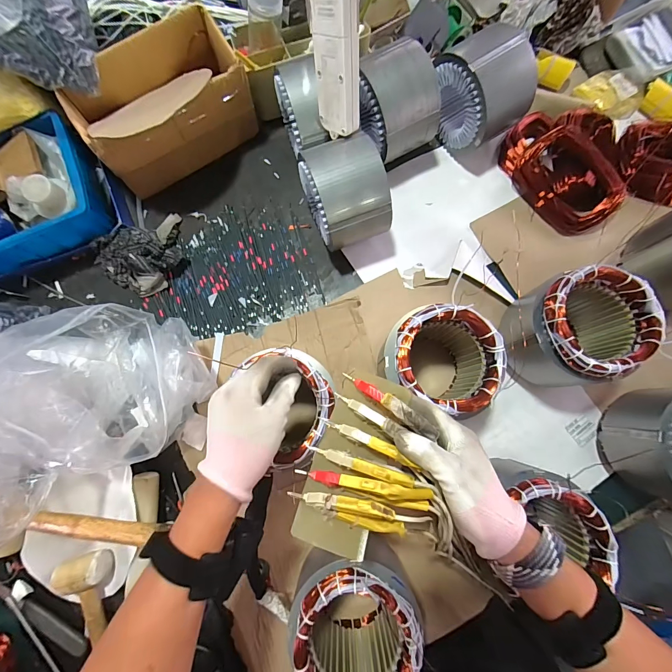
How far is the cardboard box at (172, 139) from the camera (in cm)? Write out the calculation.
Endpoints: (86, 145), (239, 58)
Physical size ≈ 31.1 cm
Size in the image = √((239 − 86)² + (145 − 58)²) = 176 px
Focal length ≈ 340 px
Depth = focal length × physical size / size in the image = 340 × 31.1 / 176 = 60.1 cm
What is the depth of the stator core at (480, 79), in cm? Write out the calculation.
Endpoints: (486, 27), (486, 141)
Physical size ≈ 20.0 cm
Size in the image = 141 − 27 = 114 px
Depth = focal length × physical size / size in the image = 340 × 20.0 / 114 = 59.6 cm
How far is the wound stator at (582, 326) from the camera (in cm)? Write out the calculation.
Endpoints: (499, 326), (666, 326)
Physical size ≈ 24.8 cm
Size in the image = 666 − 499 = 167 px
Depth = focal length × physical size / size in the image = 340 × 24.8 / 167 = 50.5 cm
